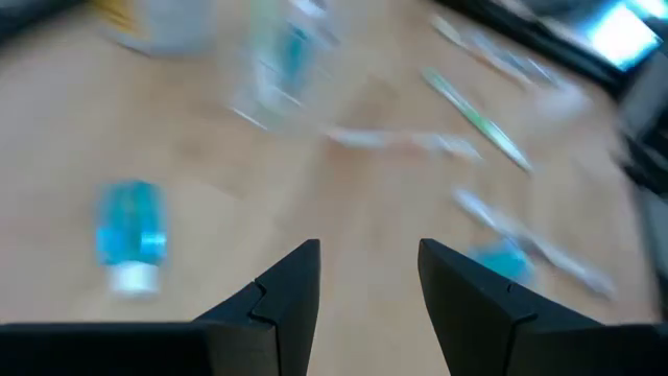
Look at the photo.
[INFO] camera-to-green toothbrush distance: 45.6 cm
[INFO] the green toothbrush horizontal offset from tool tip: right: 19.0 cm
